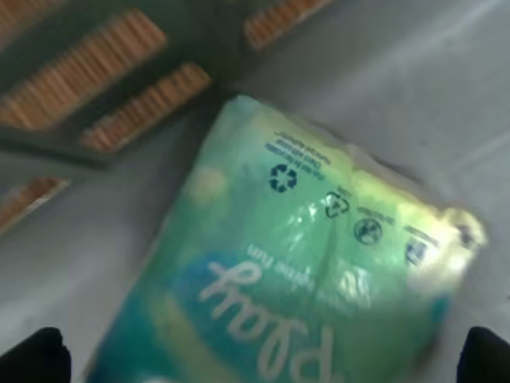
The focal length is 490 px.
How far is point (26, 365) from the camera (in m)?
0.08
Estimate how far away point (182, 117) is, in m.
0.11
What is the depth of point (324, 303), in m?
0.08
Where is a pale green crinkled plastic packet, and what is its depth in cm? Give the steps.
Pixel: (283, 311)
Endpoints: (152, 255), (394, 380)
Span in the image = sqrt((394 - 152)^2 + (380 - 255)^2) = 272 px
True span: about 4.6 cm
Distance from the camera = focal length * true span / span in the image = 490 * 4.6 / 272 = 8.3 cm
